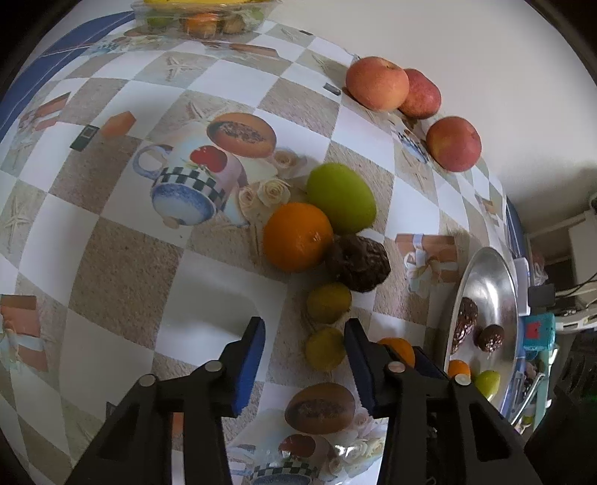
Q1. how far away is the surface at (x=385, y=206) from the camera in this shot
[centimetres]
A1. 17.8

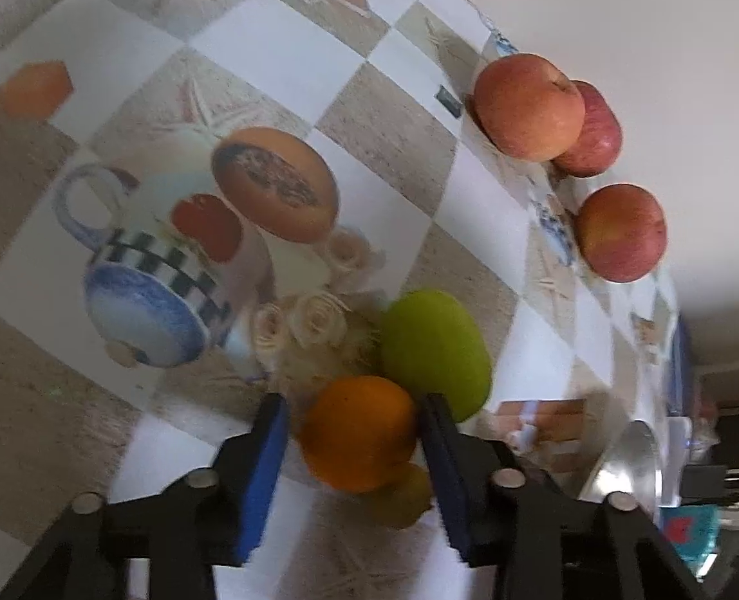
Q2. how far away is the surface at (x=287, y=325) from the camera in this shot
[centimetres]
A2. 13.3

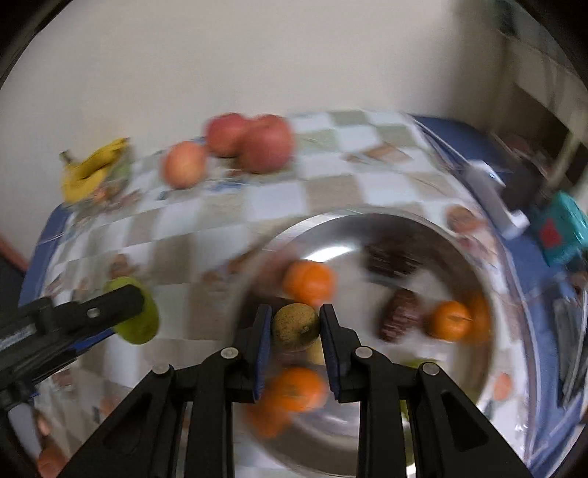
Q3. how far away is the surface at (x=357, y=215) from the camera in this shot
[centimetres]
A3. 19.5

